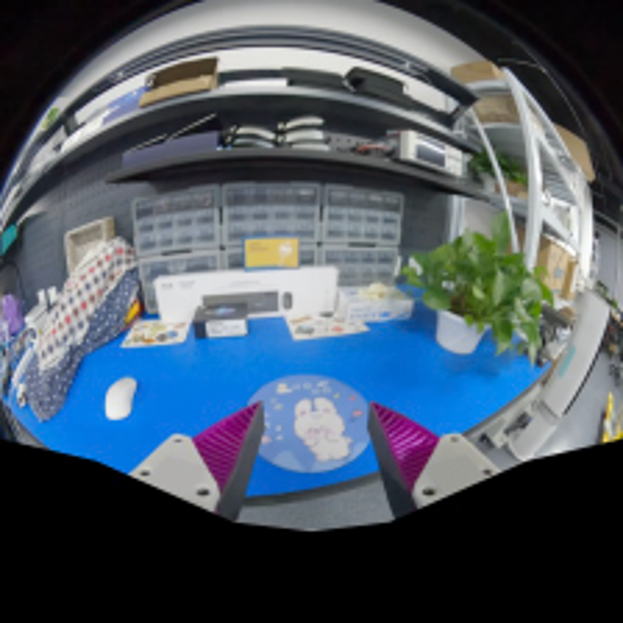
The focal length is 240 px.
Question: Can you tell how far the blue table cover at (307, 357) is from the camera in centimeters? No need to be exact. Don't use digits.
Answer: fifty-four centimetres

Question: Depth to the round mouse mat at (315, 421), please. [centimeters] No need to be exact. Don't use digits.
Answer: thirty-seven centimetres

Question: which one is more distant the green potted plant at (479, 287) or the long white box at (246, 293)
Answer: the long white box

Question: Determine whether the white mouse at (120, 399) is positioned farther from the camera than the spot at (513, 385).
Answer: no

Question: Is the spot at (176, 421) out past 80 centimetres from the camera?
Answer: no

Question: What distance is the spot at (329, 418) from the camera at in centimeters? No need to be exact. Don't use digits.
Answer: thirty-eight centimetres

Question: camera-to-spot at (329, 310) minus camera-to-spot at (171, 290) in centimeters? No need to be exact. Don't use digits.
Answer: fifteen centimetres

